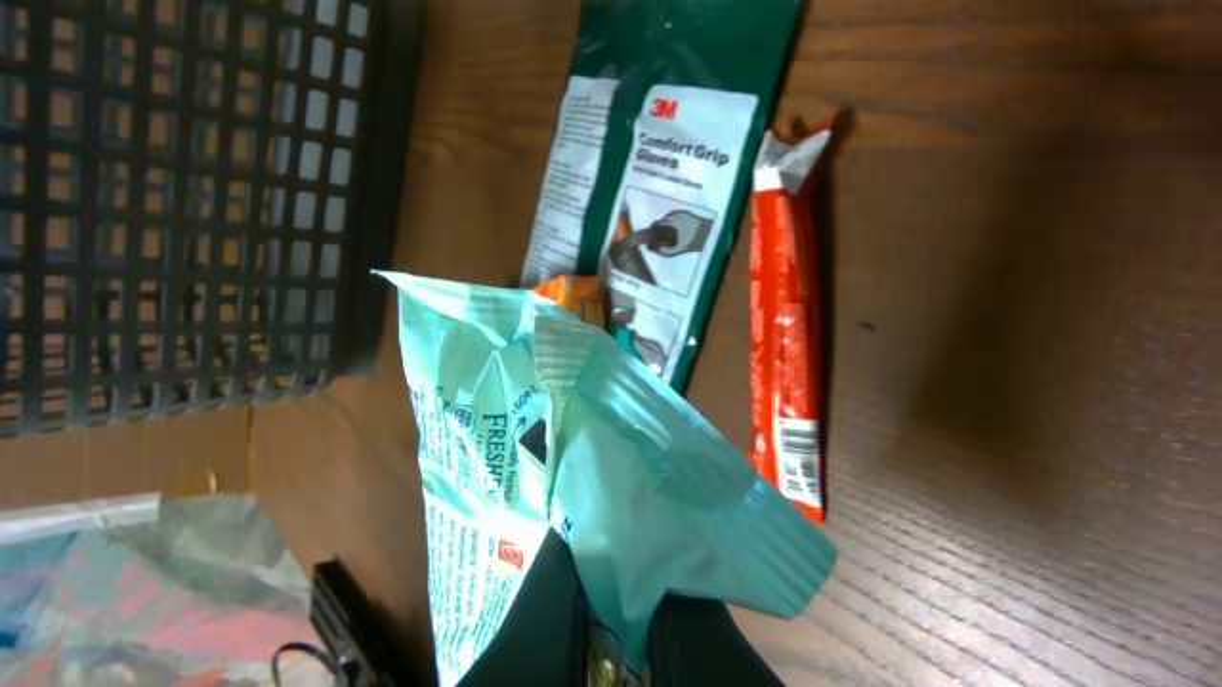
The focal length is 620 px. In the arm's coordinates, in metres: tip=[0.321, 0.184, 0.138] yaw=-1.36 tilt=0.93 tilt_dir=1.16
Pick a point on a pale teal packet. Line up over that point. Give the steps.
Pale teal packet: at (669, 514)
Where the gripper would land: (958, 471)
Error right in the image ≈ 0.017 m (measured in the arm's xy plane; from this camera angle, the point appears left of the landing spot)
Error up in the image ≈ 0.012 m (measured in the arm's xy plane; from this camera angle, the point appears below the landing spot)
Image right, in the arm's axes = (cos(yaw), sin(yaw)) = (cos(-1.36), sin(-1.36)) = (0.209, -0.978)
Image up, in the arm's axes = (-sin(yaw), cos(yaw)) = (0.978, 0.209)
Move = error right × image right + error up × image up = 0.017 × (0.209, -0.978) + 0.012 × (0.978, 0.209) = (0.015, -0.014) m
New position = tip + move = (0.321, 0.184) + (0.015, -0.014) = (0.336, 0.170) m
Length of the move = √(0.015² + (-0.014)²) = 0.021 m
Lined up already (within 0.02 m)? 0.021 ≥ 0.02, so no
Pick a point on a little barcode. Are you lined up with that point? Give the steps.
Little barcode: at (795, 430)
Where the gripper would land: (958, 471)
Error right in the image ≈ -0.052 m
Error up in the image ≈ 0.010 m
Image right, in the arm's axes = (cos(yaw), sin(yaw)) = (cos(-1.36), sin(-1.36)) = (0.209, -0.978)
Image up, in the arm's axes = (-sin(yaw), cos(yaw)) = (0.978, 0.209)
Move = error right × image right + error up × image up = -0.052 × (0.209, -0.978) + 0.010 × (0.978, 0.209) = (-0.001, 0.053) m
New position = tip + move = (0.321, 0.184) + (-0.001, 0.053) = (0.320, 0.237) m
Length of the move = √((-0.001)² + 0.053²) = 0.053 m
Lined up (within 0.02 m)? 0.053 ≥ 0.02, so no
